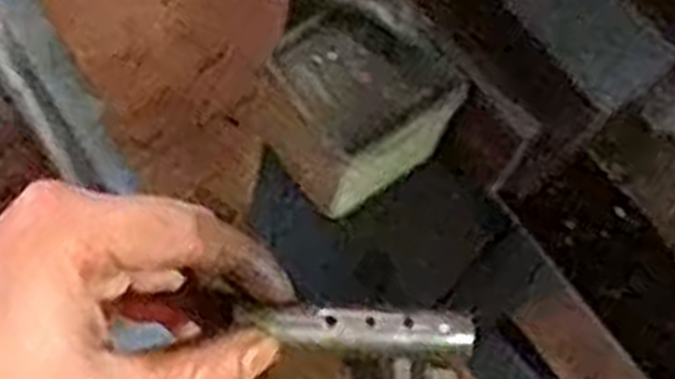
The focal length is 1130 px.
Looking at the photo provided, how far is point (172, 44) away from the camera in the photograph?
4.932 feet

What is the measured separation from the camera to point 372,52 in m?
0.584

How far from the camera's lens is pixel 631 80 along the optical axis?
56.8 centimetres

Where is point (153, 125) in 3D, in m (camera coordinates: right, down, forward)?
(-0.247, -0.086, 1.498)

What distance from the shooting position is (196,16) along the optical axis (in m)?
1.504

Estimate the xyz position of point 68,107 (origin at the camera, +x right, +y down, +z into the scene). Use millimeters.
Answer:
(-143, -43, 587)

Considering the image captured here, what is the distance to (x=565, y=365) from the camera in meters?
1.469

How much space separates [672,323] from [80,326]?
1.610 ft

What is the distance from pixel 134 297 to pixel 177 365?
41 millimetres

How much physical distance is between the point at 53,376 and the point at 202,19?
124.6 cm

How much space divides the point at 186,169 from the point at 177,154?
0.023 metres

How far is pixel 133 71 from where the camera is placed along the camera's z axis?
150.1 centimetres

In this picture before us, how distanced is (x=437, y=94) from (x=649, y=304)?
0.223 meters

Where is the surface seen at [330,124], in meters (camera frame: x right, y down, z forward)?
(-0.004, -0.035, 0.598)

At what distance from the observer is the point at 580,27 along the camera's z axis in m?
0.573

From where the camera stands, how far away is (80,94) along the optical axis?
586mm

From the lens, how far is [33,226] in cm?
29.5

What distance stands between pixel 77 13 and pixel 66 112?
0.954 m
